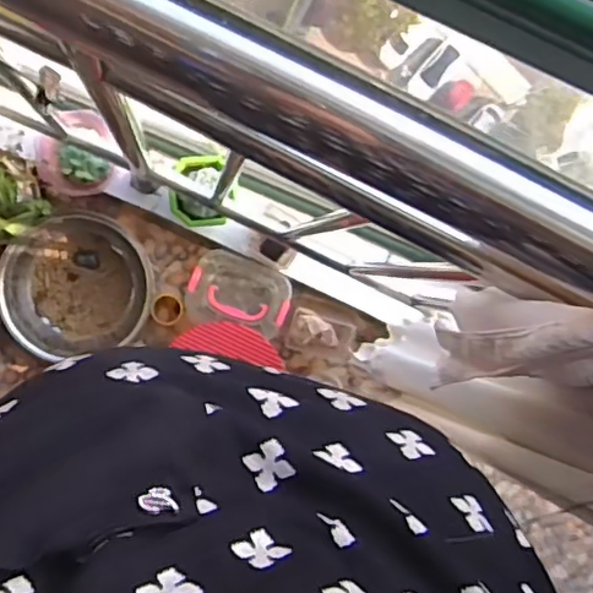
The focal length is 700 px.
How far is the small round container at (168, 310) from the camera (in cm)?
140.4
